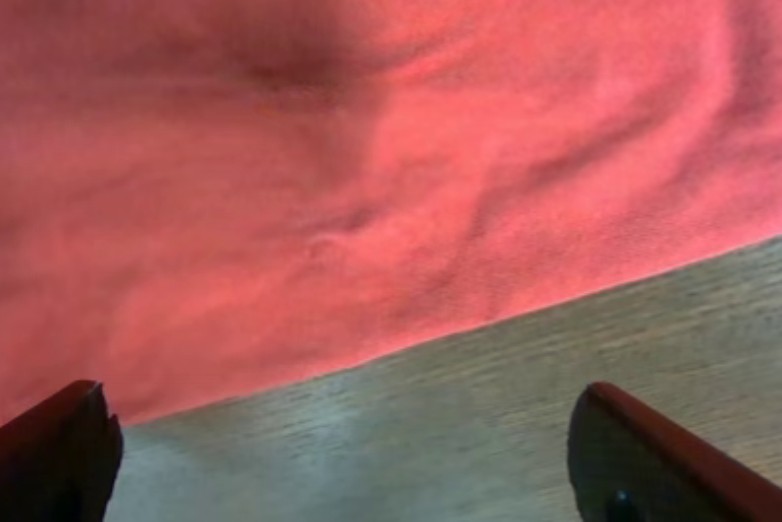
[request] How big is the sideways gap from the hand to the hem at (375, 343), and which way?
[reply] Right: 1.0 centimeters.
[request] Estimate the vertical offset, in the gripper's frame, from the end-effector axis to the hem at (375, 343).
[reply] Down: 5.2 centimeters.
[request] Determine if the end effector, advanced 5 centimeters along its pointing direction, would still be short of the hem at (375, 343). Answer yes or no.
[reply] Yes.
